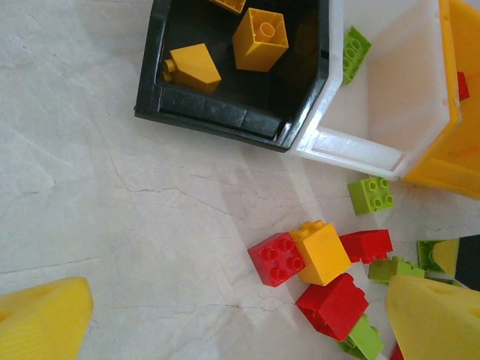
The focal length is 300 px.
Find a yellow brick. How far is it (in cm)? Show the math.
Location: (319, 244)
Opposite edges: (303, 224), (330, 280)
Span in pixels = sqrt((330 - 303)**2 + (280 - 224)**2) = 62 px
Real span ~ 4.9 cm
Depth = focal length * real span / span in pixels = 300 * 4.9 / 62 = 23.7 cm
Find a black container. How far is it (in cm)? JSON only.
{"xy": [193, 22], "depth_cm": 26.1}
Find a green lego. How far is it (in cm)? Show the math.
Location: (370, 195)
Opposite edges: (352, 200), (389, 189)
Span in pixels = sqrt((389 - 352)**2 + (200 - 189)**2) = 39 px
Real span ~ 3.7 cm
Depth = focal length * real span / span in pixels = 300 * 3.7 / 39 = 28.5 cm
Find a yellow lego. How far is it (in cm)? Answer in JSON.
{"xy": [260, 41], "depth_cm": 24.0}
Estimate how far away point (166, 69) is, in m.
0.215
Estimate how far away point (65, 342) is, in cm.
8.0
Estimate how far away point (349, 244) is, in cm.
25.6
